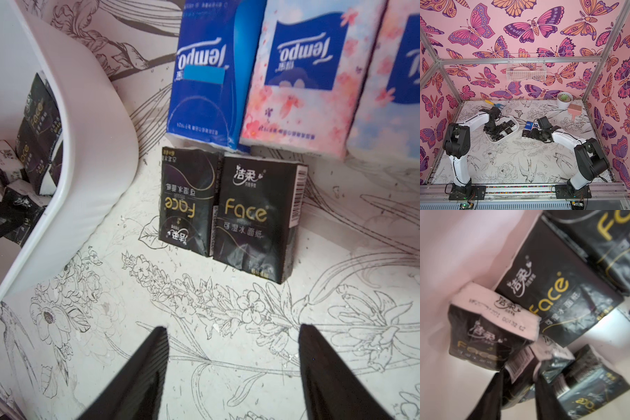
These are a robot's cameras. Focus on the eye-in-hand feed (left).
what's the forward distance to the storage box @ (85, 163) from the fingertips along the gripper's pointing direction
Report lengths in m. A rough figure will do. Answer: 0.08
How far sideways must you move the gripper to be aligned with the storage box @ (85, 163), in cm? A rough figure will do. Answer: 10 left
